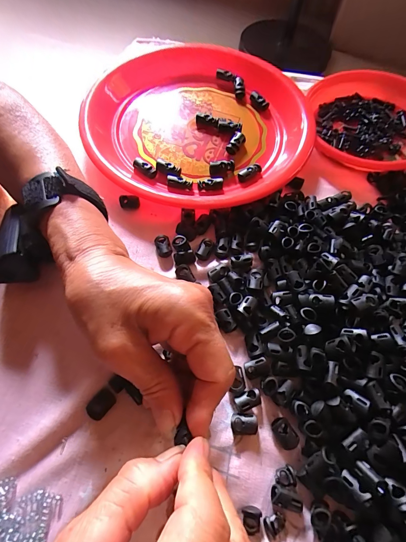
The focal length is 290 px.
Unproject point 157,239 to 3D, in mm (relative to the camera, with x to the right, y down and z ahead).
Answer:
(-44, -30, 276)

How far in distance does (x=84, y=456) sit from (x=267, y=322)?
0.557 feet

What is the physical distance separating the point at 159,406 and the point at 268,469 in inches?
4.13

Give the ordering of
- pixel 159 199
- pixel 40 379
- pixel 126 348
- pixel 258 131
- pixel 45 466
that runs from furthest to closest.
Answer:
pixel 258 131 → pixel 159 199 → pixel 40 379 → pixel 45 466 → pixel 126 348

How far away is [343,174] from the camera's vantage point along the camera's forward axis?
328mm

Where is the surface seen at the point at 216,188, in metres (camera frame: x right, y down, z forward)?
(0.015, -0.089, 0.309)

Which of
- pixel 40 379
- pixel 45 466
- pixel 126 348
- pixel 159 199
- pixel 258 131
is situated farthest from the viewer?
pixel 258 131

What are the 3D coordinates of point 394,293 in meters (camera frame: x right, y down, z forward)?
(0.166, 0.019, 0.249)

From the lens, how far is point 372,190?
1.067 feet

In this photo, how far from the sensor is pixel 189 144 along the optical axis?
0.333 metres

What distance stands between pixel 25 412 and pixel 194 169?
273 mm

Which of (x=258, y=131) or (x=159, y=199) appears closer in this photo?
(x=159, y=199)

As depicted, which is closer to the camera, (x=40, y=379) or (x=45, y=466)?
(x=45, y=466)

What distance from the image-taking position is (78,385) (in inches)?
8.76

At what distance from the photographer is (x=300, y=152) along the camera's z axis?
0.306 metres

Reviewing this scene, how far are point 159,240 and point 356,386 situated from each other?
20.3 cm

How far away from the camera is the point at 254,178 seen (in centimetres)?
31.6

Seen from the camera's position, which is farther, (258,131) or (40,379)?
(258,131)

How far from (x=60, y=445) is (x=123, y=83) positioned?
0.350m

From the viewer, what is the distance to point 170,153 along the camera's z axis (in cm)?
32.6

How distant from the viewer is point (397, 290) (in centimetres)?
25.0

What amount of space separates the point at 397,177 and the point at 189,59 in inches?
11.78

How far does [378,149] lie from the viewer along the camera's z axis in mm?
334
